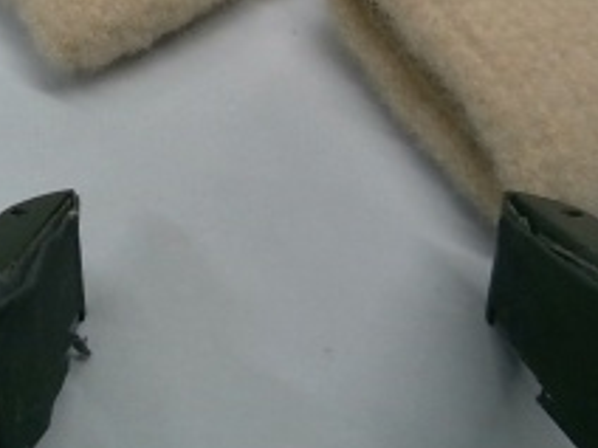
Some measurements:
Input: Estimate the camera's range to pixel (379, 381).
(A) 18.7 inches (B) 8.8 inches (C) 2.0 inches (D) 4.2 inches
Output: D
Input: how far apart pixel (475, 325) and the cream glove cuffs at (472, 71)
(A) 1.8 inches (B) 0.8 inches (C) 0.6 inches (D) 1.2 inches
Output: A
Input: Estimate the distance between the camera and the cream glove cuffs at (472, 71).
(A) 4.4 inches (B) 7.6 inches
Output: A
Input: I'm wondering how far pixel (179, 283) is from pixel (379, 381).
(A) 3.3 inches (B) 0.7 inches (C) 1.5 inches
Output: C
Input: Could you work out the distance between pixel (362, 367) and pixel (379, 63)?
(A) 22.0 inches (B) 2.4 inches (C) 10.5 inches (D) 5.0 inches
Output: B
